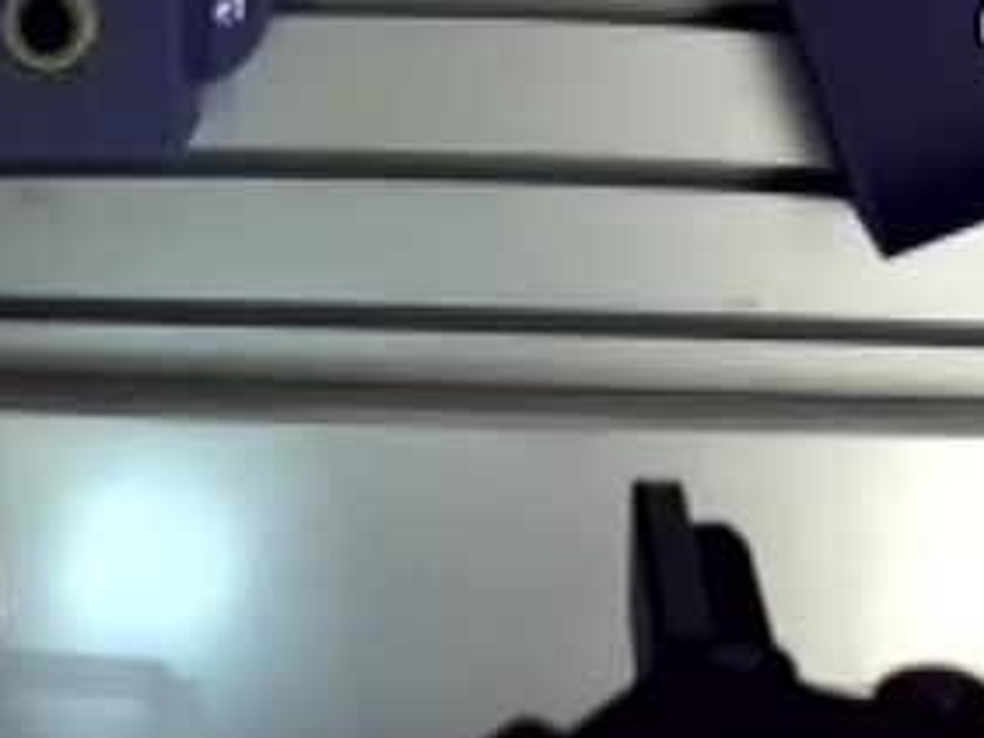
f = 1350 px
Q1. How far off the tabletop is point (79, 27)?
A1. 2.6 centimeters.

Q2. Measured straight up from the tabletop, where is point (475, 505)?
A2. 0.0 centimeters.

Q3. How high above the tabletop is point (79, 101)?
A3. 2.4 centimeters.

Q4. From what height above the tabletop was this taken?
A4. 37.1 centimeters.

